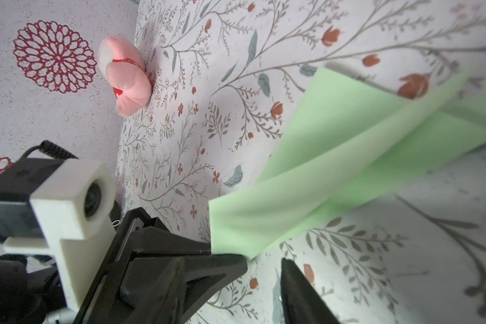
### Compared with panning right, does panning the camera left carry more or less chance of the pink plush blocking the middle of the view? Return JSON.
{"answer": "more"}

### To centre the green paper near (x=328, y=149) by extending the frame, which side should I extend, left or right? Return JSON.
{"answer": "right"}

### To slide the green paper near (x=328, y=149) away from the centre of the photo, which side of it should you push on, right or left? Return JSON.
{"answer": "left"}

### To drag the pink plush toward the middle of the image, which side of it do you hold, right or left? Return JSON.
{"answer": "right"}

